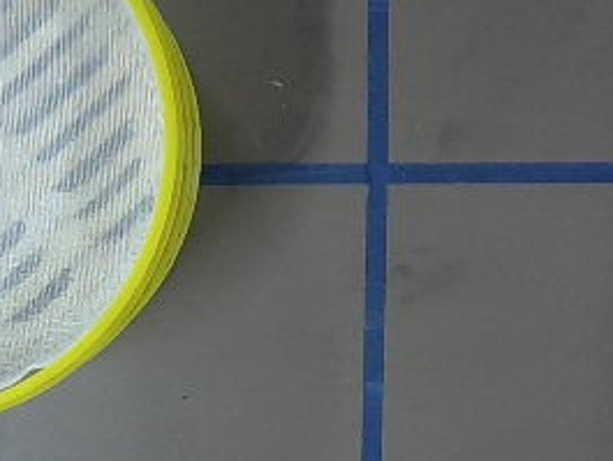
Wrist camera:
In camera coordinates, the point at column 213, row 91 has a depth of 508 mm.
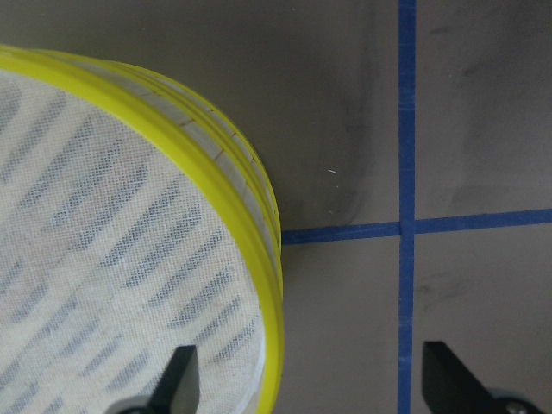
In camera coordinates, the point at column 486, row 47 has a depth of 231 mm.
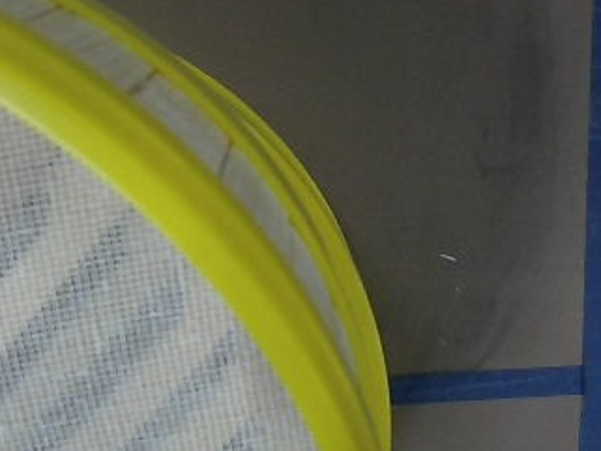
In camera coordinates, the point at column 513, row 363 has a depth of 271 mm.
